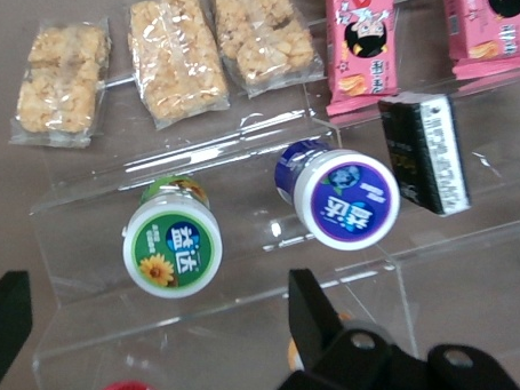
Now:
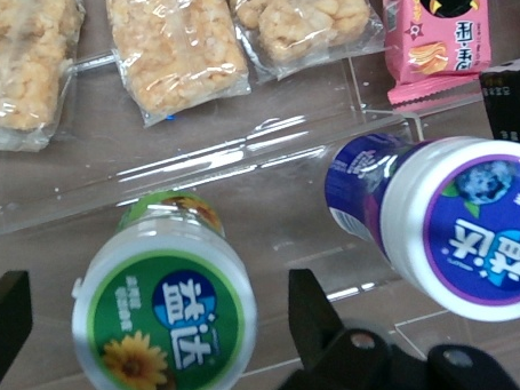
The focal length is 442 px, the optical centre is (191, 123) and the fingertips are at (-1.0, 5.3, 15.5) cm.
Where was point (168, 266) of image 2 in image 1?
[174, 220]
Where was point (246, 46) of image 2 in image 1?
[228, 71]
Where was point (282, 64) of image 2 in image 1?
[252, 87]
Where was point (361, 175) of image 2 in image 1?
[292, 168]
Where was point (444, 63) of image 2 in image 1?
[363, 88]
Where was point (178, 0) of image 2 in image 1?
[180, 39]
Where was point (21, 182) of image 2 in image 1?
[66, 166]
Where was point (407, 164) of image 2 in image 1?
[307, 165]
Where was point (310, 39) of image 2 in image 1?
[271, 71]
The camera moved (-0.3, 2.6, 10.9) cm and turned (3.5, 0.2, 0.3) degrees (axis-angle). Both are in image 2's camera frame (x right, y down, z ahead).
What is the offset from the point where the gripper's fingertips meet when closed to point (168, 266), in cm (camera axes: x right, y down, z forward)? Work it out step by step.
Match in image 1: (174, 220)
Lens distortion: small
Corrected for the turn = (174, 220) rotated by (-3.5, -0.2, -0.3) degrees = (173, 249)
Disparity in y = 249 − 266 = -17 px
Pixels from centre = 249 − 123 = 126 px
Depth = (focal length × move down − pixels from centre × move ahead) / disparity = (442 × 2.6 − 126 × 10.9) / (-17) = (1149.2 − 1373.4) / (-17) = -224.2 / (-17) = 13.2 cm
Right of the camera = (x − centre x) × depth / focal length = (168 − 191) × 13.2 / 442 = -0.7 cm
Down from the camera = (y − centre y) × depth / focal length = (266 − 123) × 13.2 / 442 = 4.3 cm
Offset = (right, down, depth) − fingertips = (-0.7, 4.3, 13.2) − (-1.0, 5.3, 15.5) = (0.3, -1.0, -2.3) cm
Is that point where the fingertips would close? maybe
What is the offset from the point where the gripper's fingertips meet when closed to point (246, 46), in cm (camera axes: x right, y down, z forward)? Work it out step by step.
Match in image 1: (228, 71)
Lens distortion: small
Corrected for the turn = (228, 71) rotated by (-3.5, -0.2, -0.3) degrees = (226, 98)
Disparity in y = 98 − 46 = 52 px
Pixels from centre = 98 − 123 = -25 px
Depth = (focal length × move down − pixels from centre × move ahead) / disparity = (442 × 2.6 − (-25) × 10.9) / 52 = (1149.2 − (-272.5)) / 52 = 1421.7 / 52 = 27.3 cm
Right of the camera = (x − centre x) × depth / focal length = (246 − 191) × 27.3 / 442 = 3.4 cm
Down from the camera = (y − centre y) × depth / focal length = (46 − 123) × 27.3 / 442 = -4.8 cm
Offset = (right, down, depth) − fingertips = (3.4, -4.8, 27.3) − (-1.0, 5.3, 15.5) = (4.4, -10.1, 11.8) cm
Is that point where the fingertips would close? no
